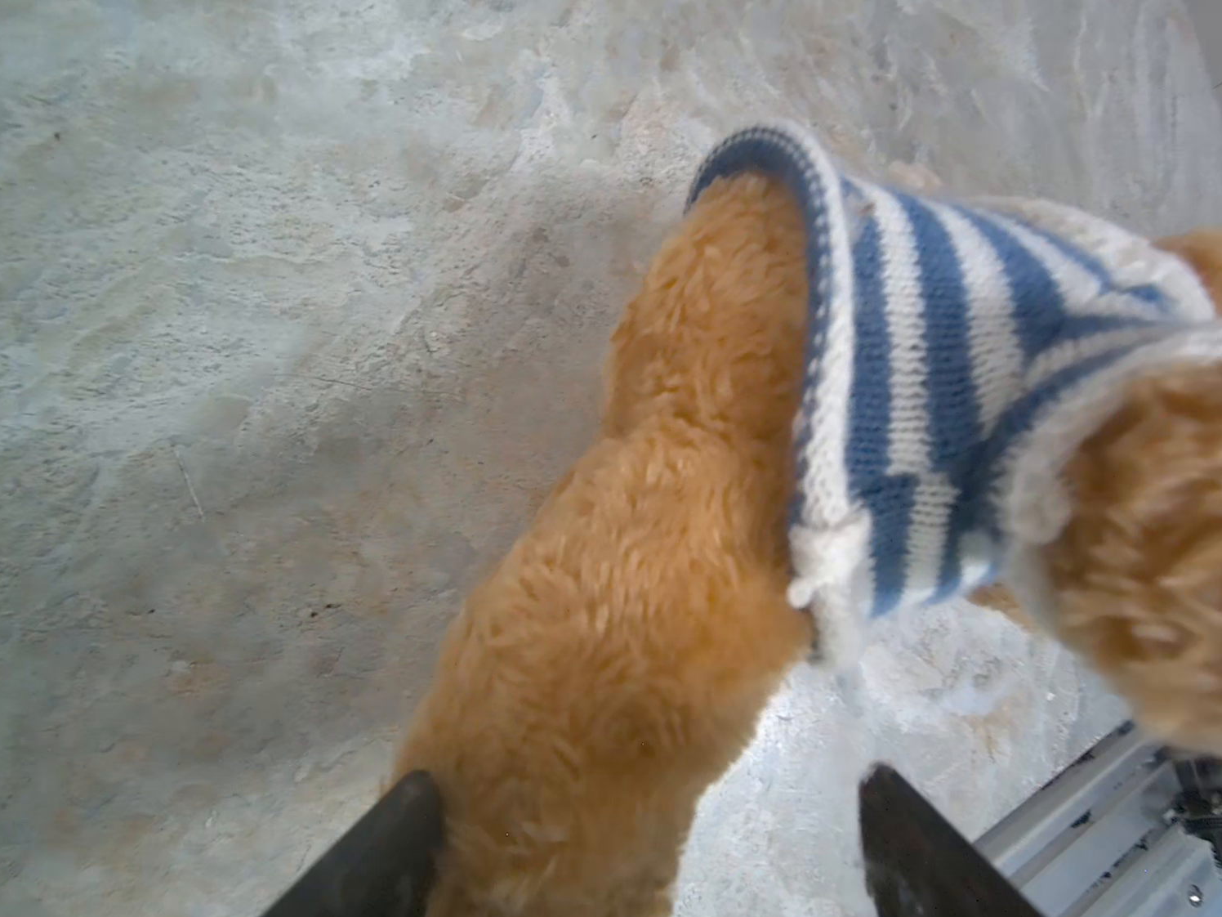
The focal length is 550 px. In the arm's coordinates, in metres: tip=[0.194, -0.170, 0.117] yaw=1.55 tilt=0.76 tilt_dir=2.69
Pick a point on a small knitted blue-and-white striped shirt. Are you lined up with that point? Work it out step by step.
Small knitted blue-and-white striped shirt: at (993, 313)
Where the gripper would land if it went straight down: (643, 799)
Offset right in the picture: about 0.056 m
Offset up in the picture: about 0.079 m
Picture right, in the arm's axes = (cos(yaw), sin(yaw)) = (cos(1.55), sin(1.55)) = (0.021, 1.000)
Picture up, in the arm's axes = (-sin(yaw), cos(yaw)) = (-1.000, 0.021)
Move = offset right * picture right + offset up * picture up = 0.056 * (0.021, 1.000) + 0.079 * (-1.000, 0.021) = (-0.078, 0.058) m
Target = tip + move = (0.194, -0.170) + (-0.078, 0.058) = (0.116, -0.112) m
Distance to move = sqrt((-0.078)^2 + 0.058^2) = 0.097 m
Lined up (within 0.02 m)? 0.097 >= 0.02, so no
